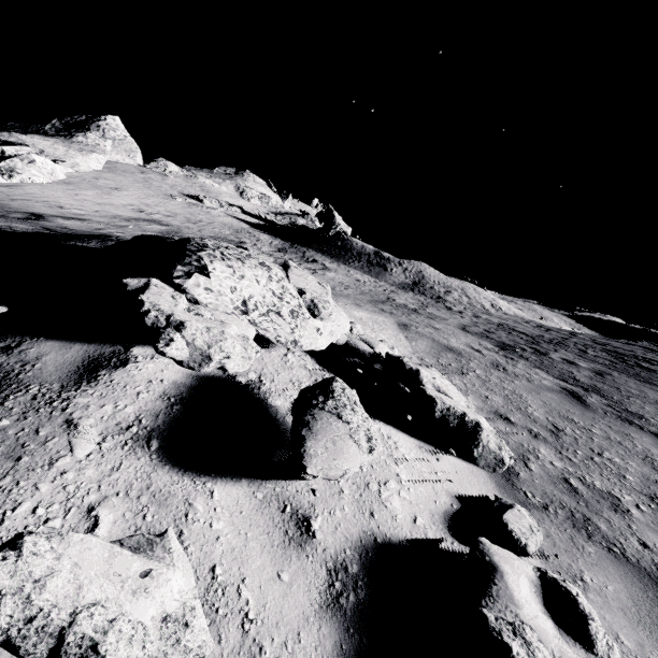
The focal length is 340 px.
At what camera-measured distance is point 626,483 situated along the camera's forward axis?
415cm

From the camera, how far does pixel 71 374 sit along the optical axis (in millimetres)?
2666

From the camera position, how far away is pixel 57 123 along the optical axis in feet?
141

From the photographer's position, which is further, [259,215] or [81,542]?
[259,215]

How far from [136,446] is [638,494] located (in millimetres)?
5255

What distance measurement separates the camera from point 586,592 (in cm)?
256

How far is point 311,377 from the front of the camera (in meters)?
3.84

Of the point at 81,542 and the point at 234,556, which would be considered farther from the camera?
the point at 234,556

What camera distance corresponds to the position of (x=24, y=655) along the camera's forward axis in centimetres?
93

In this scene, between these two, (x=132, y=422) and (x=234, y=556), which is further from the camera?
(x=132, y=422)

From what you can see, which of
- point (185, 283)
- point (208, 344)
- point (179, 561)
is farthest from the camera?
point (185, 283)

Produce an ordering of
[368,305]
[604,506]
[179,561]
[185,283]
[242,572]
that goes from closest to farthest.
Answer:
[179,561] < [242,572] < [185,283] < [604,506] < [368,305]

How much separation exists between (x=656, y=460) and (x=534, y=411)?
1.57m

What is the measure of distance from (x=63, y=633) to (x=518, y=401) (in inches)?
252

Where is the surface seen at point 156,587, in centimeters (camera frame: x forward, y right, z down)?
(116, -58, 87)

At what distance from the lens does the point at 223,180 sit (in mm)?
51379

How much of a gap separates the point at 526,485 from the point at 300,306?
308 centimetres

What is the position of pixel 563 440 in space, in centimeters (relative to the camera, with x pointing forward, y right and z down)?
(489, 333, 158)

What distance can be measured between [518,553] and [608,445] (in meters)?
3.65

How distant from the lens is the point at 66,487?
6.10 feet

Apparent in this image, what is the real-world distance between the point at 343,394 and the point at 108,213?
24.0 m

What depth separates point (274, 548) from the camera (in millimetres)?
1968

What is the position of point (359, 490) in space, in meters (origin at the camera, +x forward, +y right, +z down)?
(2.59, 0.23, 1.22)
